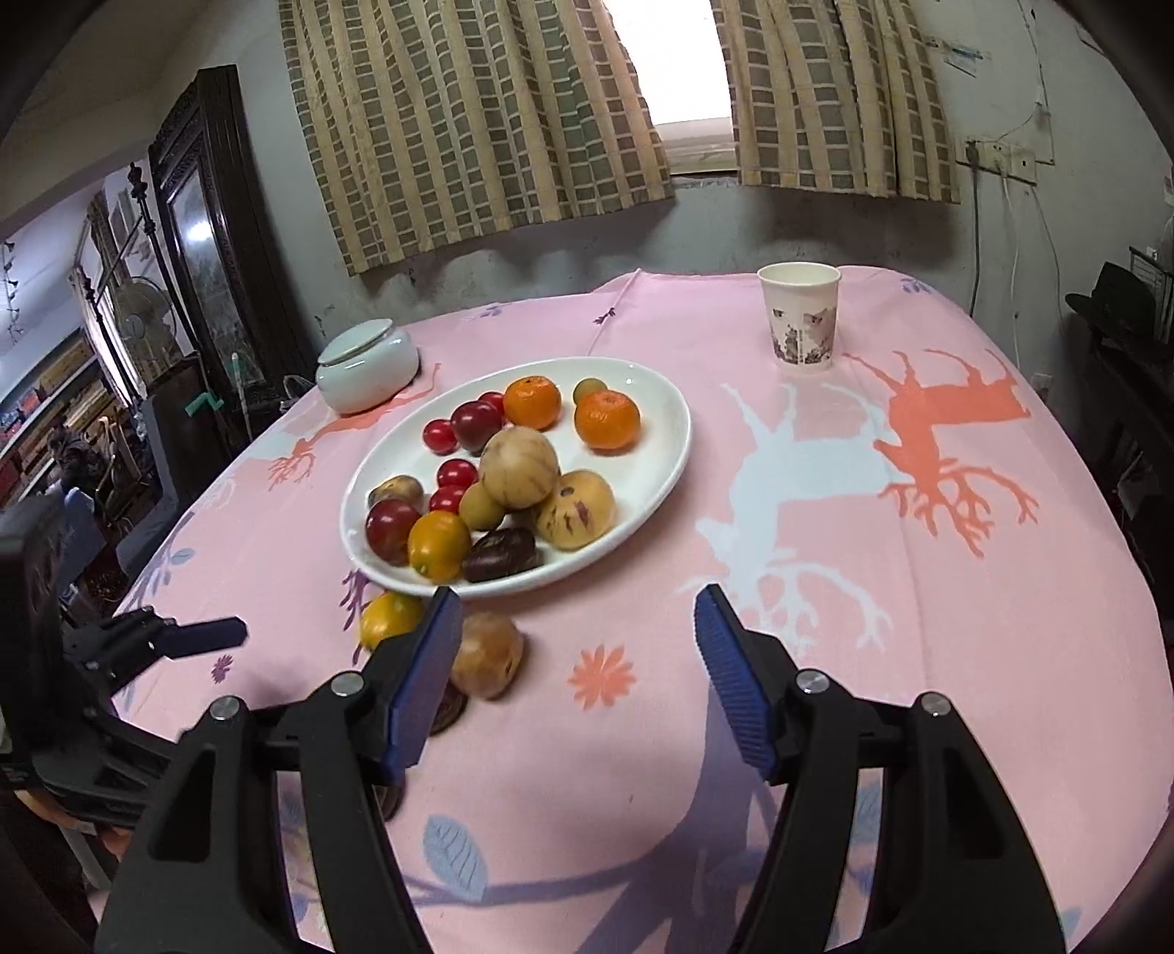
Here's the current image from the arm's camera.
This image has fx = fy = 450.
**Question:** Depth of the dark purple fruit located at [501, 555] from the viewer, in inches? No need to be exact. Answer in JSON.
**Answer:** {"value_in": 9}

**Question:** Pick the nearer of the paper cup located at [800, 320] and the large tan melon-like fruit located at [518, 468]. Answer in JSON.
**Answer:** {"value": "large tan melon-like fruit"}

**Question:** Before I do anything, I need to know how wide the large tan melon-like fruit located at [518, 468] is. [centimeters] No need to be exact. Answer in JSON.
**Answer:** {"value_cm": 4}

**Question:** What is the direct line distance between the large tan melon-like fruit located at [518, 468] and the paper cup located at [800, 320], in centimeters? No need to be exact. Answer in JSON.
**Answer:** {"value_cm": 25}

